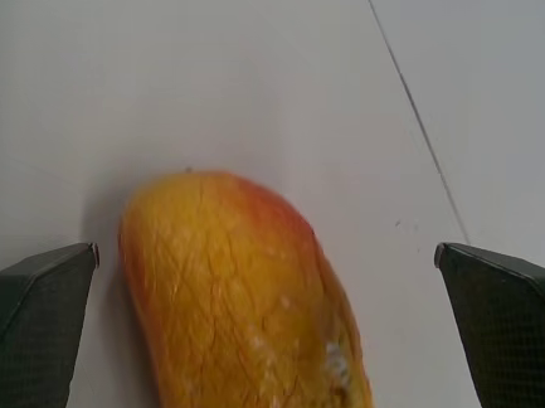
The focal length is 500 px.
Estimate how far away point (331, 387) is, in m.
0.09
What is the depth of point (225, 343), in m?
0.09
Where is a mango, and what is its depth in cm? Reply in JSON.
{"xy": [243, 307], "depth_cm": 9.2}
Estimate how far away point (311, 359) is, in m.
0.09
